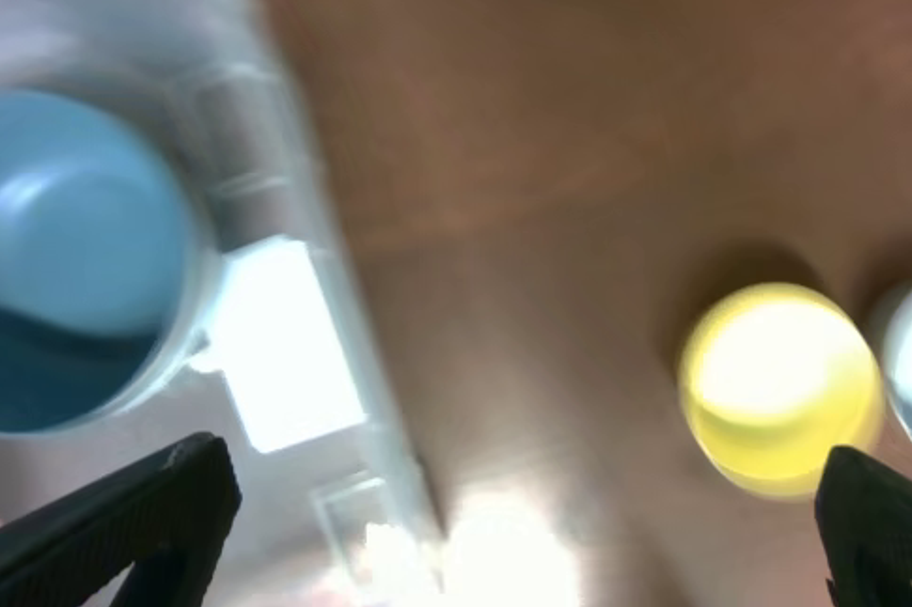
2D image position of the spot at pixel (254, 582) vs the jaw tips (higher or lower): lower
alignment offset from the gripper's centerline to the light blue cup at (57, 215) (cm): 27 to the left, then 5 down
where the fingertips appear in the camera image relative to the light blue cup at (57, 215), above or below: below
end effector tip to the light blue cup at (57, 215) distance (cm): 38
